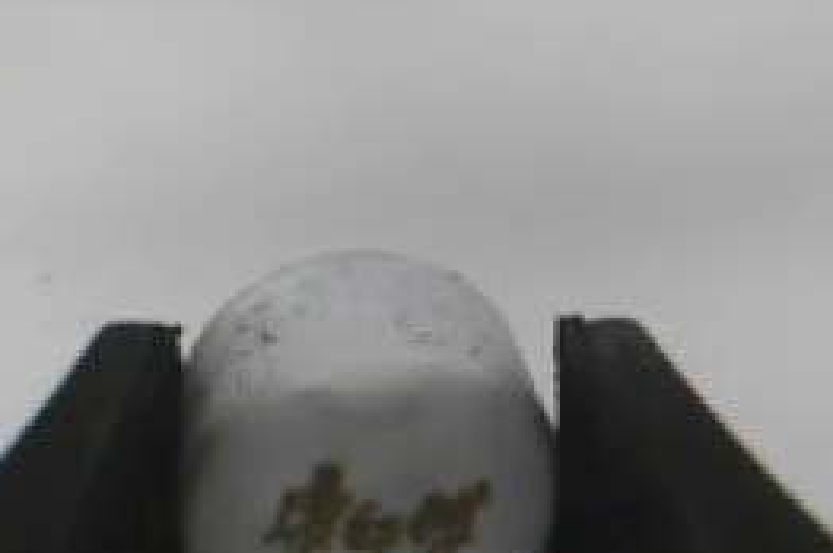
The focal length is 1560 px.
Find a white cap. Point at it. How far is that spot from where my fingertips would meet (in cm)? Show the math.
Where the fingertips would meet: at (374, 438), depth ≈ 12.1 cm
White cap: at (367, 465), depth ≈ 10.7 cm
Ahead = object depth - fingertip depth = 10.7 - 12.1 = -1.4 cm
Right of the fingertips ≈ 0.0 cm
Down from the fingertips ≈ -0.1 cm
Straight-line distance = √(ahead² + right² + down²) = √((-1.4)² + 0.0² + (-0.1)²) = 1.4 cm
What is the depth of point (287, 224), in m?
0.359
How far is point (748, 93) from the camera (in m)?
0.383
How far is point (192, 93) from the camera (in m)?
0.354
